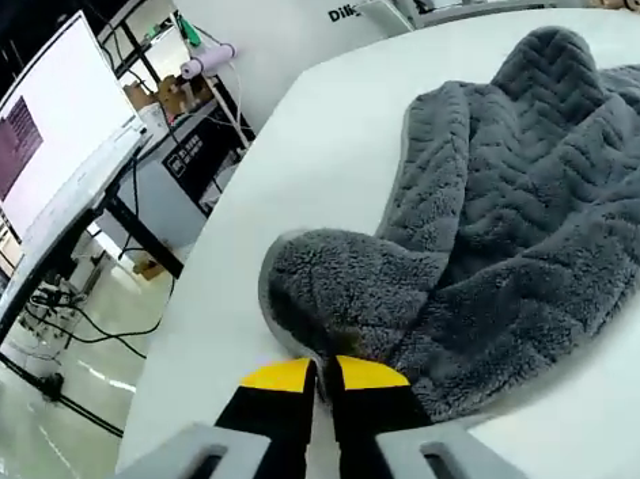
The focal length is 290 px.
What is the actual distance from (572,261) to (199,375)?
21.7 centimetres

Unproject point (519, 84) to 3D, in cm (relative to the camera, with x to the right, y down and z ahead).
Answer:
(17.2, -13.3, 17.7)

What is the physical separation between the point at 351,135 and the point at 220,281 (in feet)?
0.695

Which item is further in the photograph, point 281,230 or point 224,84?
point 224,84

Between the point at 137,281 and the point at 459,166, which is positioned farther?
the point at 137,281

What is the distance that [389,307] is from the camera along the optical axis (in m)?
0.112

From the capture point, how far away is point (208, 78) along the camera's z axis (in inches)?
78.40

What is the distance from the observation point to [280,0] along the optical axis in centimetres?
192.3

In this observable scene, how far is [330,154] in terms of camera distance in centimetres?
30.0

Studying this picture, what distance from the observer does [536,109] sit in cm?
16.9

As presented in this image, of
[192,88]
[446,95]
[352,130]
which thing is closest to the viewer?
[446,95]

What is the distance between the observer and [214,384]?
15.9 centimetres

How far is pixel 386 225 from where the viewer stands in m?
0.158

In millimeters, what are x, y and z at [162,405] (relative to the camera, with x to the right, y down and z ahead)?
(-118, 123, 163)

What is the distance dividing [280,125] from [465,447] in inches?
19.75

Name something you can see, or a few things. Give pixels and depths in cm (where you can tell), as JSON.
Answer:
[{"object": "dark grey towel", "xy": [546, 198], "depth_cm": 11.7}, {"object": "monitor", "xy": [50, 130]}]

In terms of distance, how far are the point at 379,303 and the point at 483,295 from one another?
0.139 ft

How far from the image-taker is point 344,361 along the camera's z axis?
0.099m
